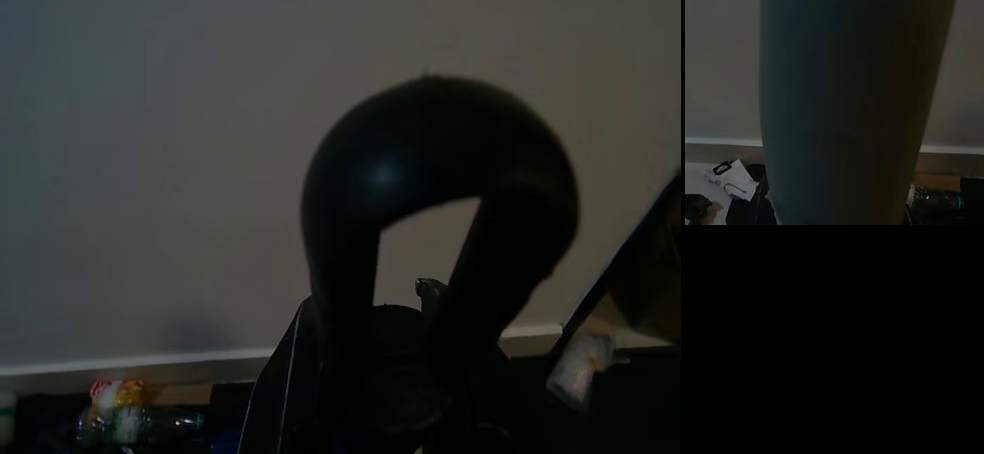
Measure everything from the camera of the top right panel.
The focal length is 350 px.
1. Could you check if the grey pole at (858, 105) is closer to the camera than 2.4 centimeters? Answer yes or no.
no
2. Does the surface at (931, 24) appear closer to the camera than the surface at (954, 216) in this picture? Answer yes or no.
yes
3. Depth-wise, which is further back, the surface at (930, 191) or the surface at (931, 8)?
the surface at (930, 191)
